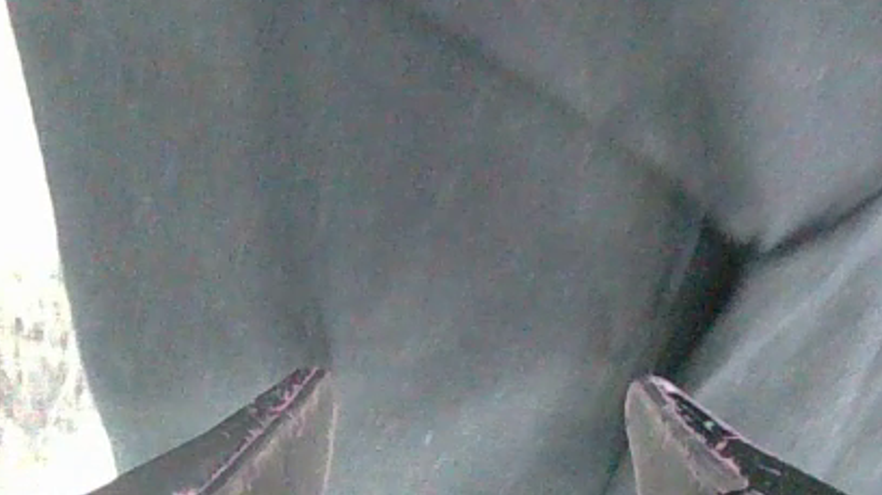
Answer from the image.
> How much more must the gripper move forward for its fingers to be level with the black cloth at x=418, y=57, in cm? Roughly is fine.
3 centimeters more.
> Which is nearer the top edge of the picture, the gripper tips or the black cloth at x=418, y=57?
The black cloth at x=418, y=57 is closer to the top edge than the gripper tips.
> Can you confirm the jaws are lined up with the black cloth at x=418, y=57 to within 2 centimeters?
no
